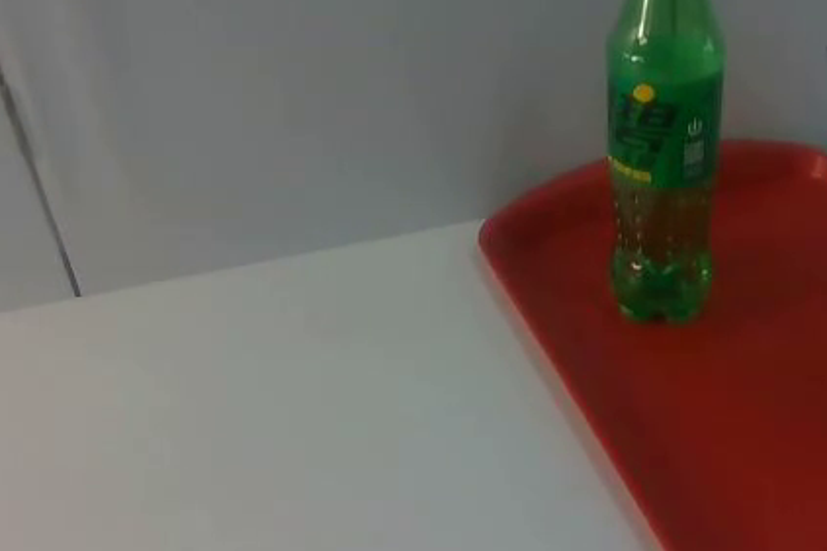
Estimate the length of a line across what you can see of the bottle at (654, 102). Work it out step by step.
Physical size ~ 5.6 cm
Edge pixels: (609, 102), (720, 102)
Size in the image = 720 - 609 = 111 px
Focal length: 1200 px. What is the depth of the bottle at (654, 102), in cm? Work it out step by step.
Distance from the camera = focal length * physical size / size in the image = 1200 * 5.6 / 111 = 60.5 cm
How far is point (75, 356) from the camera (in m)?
0.680
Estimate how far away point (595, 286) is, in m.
0.721
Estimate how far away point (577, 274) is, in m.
0.731
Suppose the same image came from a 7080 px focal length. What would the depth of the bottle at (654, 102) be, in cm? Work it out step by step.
Distance from the camera = focal length * physical size / size in the image = 7080 * 5.6 / 111 = 357.2 cm
